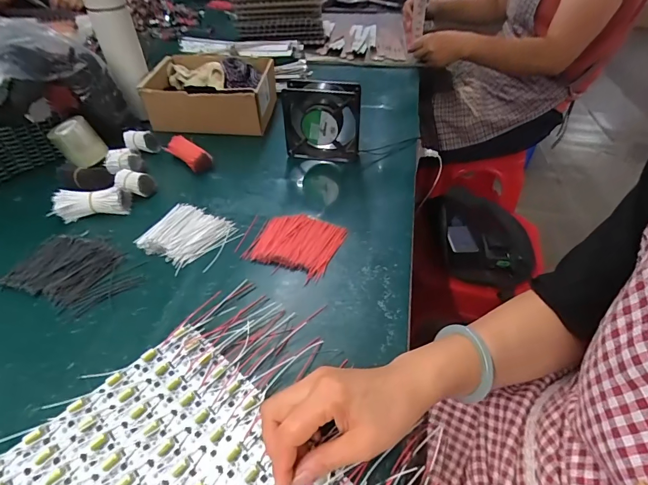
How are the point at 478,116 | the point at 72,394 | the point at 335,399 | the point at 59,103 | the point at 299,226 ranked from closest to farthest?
the point at 335,399 → the point at 72,394 → the point at 299,226 → the point at 59,103 → the point at 478,116

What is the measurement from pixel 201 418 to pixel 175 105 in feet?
1.743

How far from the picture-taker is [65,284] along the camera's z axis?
44.4 cm

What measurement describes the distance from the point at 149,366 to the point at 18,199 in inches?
15.68

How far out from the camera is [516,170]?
118.8 centimetres

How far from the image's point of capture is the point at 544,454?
32.0 cm

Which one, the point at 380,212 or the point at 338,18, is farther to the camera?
the point at 338,18

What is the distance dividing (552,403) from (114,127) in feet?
2.426

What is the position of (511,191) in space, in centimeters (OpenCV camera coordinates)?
(60.3, -16.6, 123.3)

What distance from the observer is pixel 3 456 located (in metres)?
0.311

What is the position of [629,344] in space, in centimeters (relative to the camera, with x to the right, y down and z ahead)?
(17.0, 5.7, 21.3)

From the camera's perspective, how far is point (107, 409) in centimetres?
34.1

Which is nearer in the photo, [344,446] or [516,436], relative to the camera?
[344,446]

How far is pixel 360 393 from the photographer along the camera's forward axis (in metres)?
0.282

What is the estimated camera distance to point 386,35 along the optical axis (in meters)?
1.148

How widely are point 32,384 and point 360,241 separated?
1.238 feet

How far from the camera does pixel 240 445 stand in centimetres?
31.9

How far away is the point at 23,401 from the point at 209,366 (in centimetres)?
16.7

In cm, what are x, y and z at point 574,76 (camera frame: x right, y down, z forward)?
(62.3, -41.3, 95.3)

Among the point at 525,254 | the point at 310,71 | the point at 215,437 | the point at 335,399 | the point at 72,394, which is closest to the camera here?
the point at 335,399

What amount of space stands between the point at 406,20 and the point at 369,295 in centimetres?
104.3

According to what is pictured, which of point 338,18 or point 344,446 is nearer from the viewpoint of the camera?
point 344,446

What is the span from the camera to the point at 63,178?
0.563m
